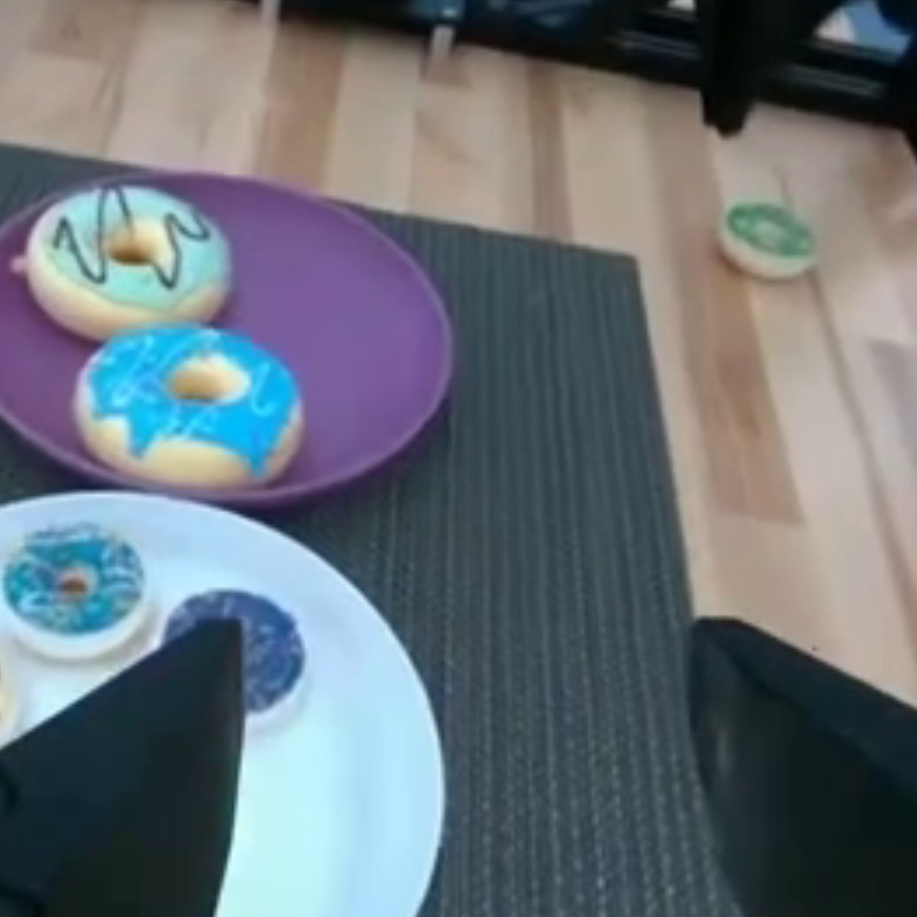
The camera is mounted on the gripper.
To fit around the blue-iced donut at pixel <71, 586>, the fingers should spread 0.044 m.
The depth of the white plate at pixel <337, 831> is 0.339 m.
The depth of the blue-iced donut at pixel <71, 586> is 0.368 m.
